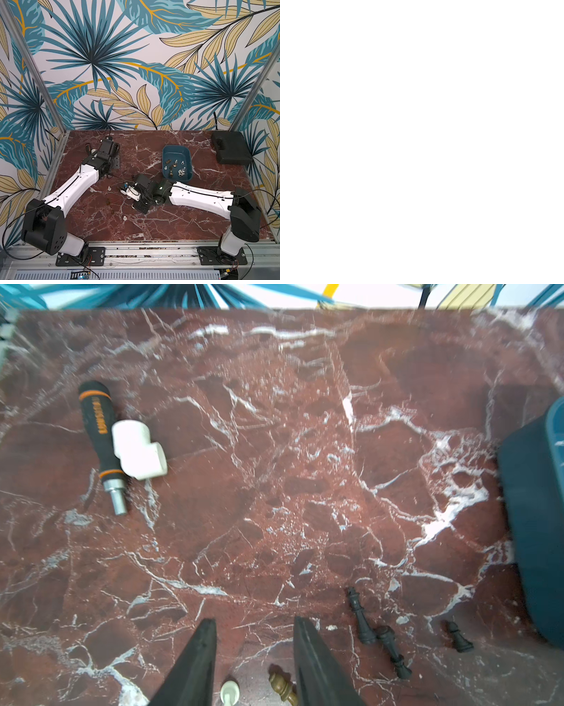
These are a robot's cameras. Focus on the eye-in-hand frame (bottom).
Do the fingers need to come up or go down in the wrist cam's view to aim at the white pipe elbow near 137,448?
Up.
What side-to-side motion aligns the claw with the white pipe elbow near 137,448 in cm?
Left 12.5 cm.
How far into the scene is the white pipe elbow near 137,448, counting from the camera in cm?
25.4 cm.
